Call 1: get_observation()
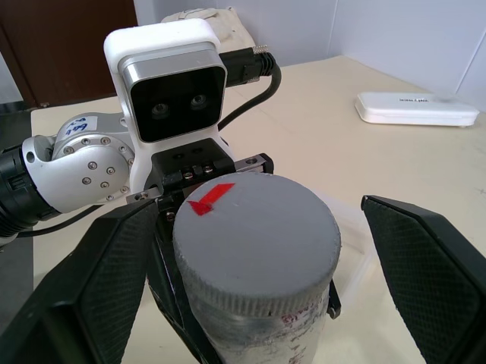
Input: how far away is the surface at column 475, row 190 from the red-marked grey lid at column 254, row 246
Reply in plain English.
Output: Straight-line distance, the red-marked grey lid at column 254, row 246 to the surface at column 475, row 190: 48.2 centimeters.
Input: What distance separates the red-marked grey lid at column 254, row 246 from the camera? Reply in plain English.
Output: As far as I can tell, the red-marked grey lid at column 254, row 246 is 8.1 centimeters from the camera.
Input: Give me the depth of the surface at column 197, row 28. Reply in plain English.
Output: Measured from the camera, the surface at column 197, row 28 is 12.7 centimeters away.
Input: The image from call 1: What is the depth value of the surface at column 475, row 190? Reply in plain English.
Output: The photo places the surface at column 475, row 190 at a depth of 42.7 centimeters.
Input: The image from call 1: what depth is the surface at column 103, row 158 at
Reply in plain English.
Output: The depth at the surface at column 103, row 158 is 20.4 centimeters.
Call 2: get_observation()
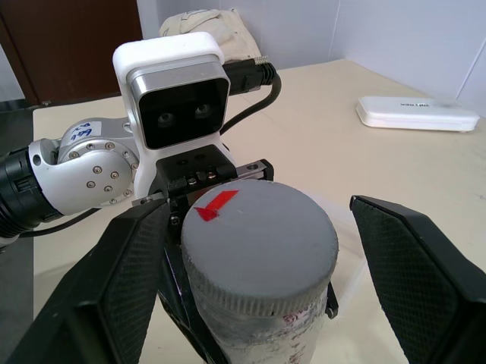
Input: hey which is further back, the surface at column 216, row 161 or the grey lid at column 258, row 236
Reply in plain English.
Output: Of the surface at column 216, row 161 and the grey lid at column 258, row 236, the more remote from the camera is the surface at column 216, row 161.
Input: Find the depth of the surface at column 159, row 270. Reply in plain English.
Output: The distance between the camera and the surface at column 159, row 270 comes out to 8.5 centimeters.
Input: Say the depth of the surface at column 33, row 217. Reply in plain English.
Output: Measured from the camera, the surface at column 33, row 217 is 21.7 centimeters away.
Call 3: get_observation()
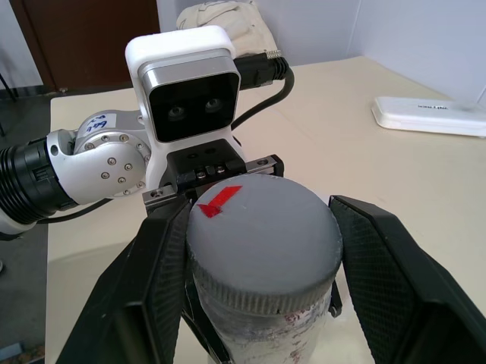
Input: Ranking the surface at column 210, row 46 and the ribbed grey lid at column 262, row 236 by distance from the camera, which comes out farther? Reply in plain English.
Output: Comparing the ribbed grey lid at column 262, row 236 and the surface at column 210, row 46, the more distant object is the surface at column 210, row 46.
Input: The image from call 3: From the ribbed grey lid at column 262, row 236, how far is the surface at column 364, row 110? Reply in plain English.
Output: Straight-line distance, the ribbed grey lid at column 262, row 236 to the surface at column 364, row 110: 61.6 centimeters.
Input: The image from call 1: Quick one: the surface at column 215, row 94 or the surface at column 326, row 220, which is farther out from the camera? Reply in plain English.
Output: Measured from the camera, the farther of the surface at column 326, row 220 and the surface at column 215, row 94 is the surface at column 215, row 94.
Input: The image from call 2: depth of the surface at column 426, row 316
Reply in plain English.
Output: The estimated depth of the surface at column 426, row 316 from the camera is 6.5 centimeters.
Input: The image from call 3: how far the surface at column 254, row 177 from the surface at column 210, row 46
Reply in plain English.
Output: The direct distance between the surface at column 254, row 177 and the surface at column 210, row 46 works out to 6.5 centimeters.
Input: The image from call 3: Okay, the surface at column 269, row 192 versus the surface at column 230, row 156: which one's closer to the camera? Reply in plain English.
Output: Comparing the surface at column 269, row 192 with the surface at column 230, row 156, the nearer to the camera is the surface at column 269, row 192.
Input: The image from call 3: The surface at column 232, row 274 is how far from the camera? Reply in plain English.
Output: The distance from the camera to the surface at column 232, row 274 is 8.1 centimeters.
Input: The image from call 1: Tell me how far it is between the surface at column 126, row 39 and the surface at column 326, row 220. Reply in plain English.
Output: The surface at column 126, row 39 and the surface at column 326, row 220 sit about 10.0 centimeters from each other.
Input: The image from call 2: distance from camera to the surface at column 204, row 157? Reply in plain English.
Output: As far as I can tell, the surface at column 204, row 157 is 16.3 centimeters from the camera.
